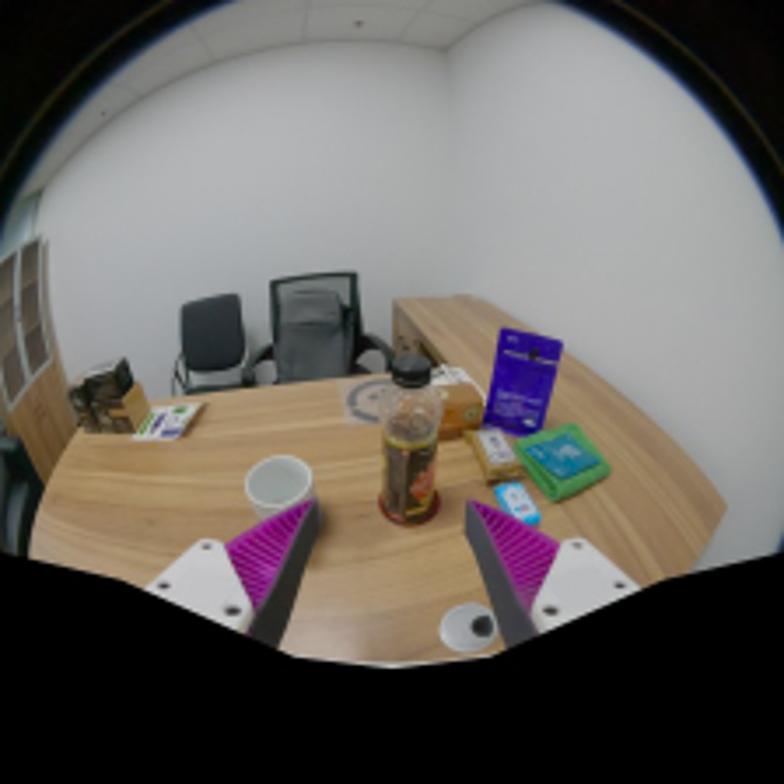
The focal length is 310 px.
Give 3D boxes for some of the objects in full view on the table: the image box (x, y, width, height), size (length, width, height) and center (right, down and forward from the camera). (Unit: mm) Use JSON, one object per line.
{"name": "clear bottle", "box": [378, 354, 66, 171], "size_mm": [72, 38, 231], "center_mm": [23, 82, 349]}

